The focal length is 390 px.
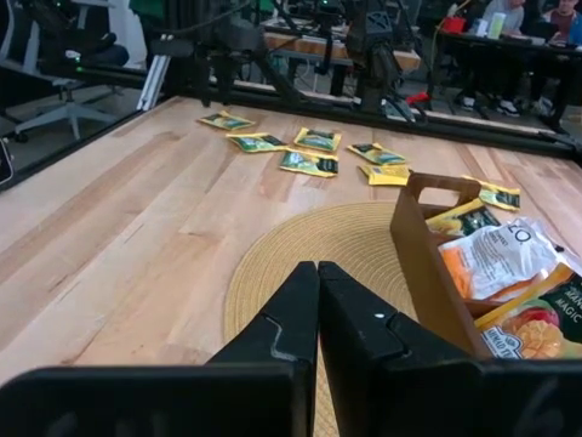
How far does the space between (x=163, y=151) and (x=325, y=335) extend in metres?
0.478

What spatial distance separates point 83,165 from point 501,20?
372.9 cm

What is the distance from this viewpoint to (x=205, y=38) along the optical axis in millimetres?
546

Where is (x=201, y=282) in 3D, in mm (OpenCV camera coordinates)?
(-71, 50, 312)

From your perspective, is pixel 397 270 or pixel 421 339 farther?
pixel 397 270

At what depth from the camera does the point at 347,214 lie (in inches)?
16.80

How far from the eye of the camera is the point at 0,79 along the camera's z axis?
2.569m

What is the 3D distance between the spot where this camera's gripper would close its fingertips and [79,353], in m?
0.207

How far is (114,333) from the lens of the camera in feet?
0.856

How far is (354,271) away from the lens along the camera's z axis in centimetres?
34.3

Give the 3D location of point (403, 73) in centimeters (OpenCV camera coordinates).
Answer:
(19.5, -25.2, 68.6)

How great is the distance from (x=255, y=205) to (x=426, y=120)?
429 millimetres

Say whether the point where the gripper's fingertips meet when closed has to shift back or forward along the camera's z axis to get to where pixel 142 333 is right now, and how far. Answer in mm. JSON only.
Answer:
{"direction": "forward", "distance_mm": 154}

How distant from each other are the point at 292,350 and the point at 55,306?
0.898 ft

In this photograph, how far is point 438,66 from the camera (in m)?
3.494

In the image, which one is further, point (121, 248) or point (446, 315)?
point (121, 248)

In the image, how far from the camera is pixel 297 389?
3.6 centimetres

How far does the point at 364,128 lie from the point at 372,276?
41.4cm

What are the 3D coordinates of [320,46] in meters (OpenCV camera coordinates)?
(0.113, -0.657, 1.505)

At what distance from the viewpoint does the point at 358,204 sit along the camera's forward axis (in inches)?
17.66

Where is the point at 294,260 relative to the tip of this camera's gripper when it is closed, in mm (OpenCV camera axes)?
(-7, 18, 238)

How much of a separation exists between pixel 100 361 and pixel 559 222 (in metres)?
0.491

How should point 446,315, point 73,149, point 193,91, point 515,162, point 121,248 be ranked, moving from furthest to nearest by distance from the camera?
point 193,91 → point 515,162 → point 73,149 → point 121,248 → point 446,315

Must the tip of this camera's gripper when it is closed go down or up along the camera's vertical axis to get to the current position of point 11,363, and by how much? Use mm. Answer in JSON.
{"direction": "down", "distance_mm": 69}

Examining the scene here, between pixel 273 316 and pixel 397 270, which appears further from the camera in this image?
pixel 397 270

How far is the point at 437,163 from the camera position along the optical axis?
0.586 m

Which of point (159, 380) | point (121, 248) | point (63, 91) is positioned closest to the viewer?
point (159, 380)
